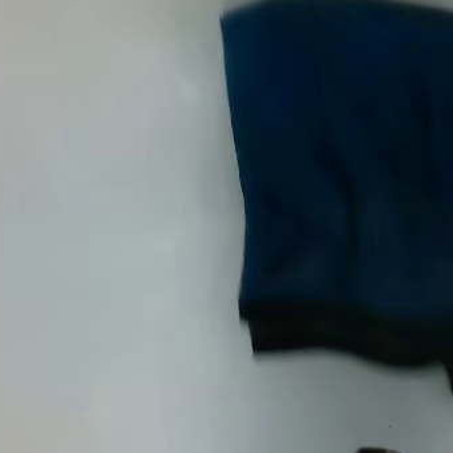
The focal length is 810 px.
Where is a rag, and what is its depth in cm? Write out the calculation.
Pixel: (380, 185)
Opposite edges: (328, 349), (409, 5)
Apparent size = sqrt((409 - 328)**2 + (349 - 5)**2) = 353 px
Actual size ~ 11.8 cm
Distance from the camera = focal length * actual size / apparent size = 810 * 11.8 / 353 = 27.1 cm
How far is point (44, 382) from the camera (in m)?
0.30
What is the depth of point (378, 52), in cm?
25.6
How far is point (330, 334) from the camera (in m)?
0.29
